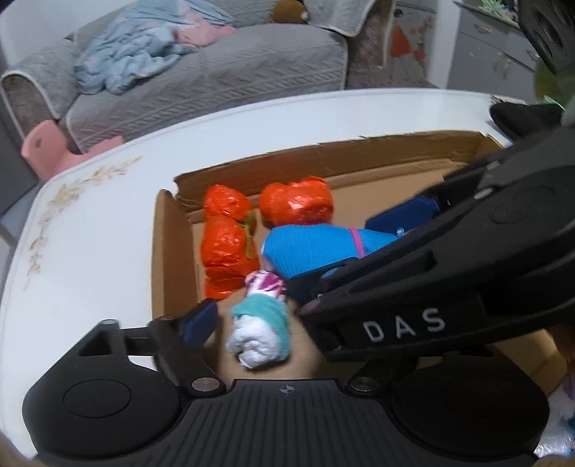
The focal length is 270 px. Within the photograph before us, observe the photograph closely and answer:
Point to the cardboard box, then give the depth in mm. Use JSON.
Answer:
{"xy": [169, 252], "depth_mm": 156}

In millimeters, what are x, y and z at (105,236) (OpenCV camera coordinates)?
(-181, -5, 225)

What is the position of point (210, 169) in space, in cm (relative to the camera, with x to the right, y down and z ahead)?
(-5.7, -5.5, 19.3)

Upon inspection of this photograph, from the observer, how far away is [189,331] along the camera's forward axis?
0.348 ft

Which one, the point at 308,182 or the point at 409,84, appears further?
the point at 409,84

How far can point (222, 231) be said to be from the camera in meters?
0.168

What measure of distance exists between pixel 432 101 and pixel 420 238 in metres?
0.410

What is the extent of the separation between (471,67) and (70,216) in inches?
65.92

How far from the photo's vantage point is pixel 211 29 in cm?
91.6

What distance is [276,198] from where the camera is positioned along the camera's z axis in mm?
184

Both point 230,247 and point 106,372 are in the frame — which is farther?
point 230,247

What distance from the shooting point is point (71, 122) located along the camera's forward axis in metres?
0.698

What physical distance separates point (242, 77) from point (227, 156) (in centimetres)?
76.9

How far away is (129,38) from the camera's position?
2.350ft

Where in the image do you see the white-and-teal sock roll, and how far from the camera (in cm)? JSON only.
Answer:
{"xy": [260, 336], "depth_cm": 12.7}

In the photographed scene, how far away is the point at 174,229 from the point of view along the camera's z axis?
17.6cm

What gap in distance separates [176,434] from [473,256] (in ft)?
0.230

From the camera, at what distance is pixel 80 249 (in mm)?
219

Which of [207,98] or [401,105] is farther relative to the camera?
[207,98]
